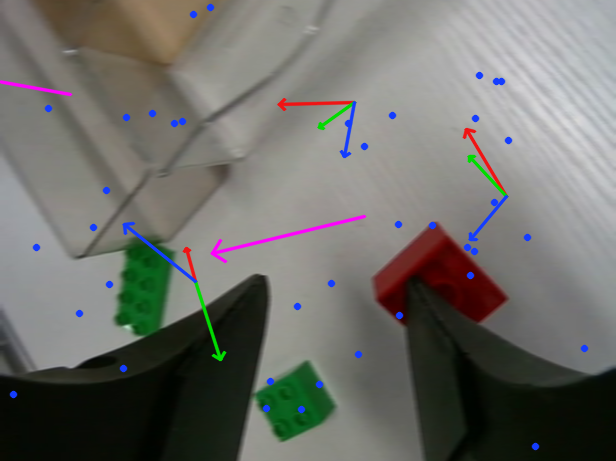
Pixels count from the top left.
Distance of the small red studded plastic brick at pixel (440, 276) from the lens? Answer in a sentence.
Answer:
From the lens, the small red studded plastic brick at pixel (440, 276) is about 144 mm away.
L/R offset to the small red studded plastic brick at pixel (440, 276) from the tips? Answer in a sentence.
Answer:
The TCP must translate sideways to align with the small red studded plastic brick at pixel (440, 276), by 35 mm to the right.
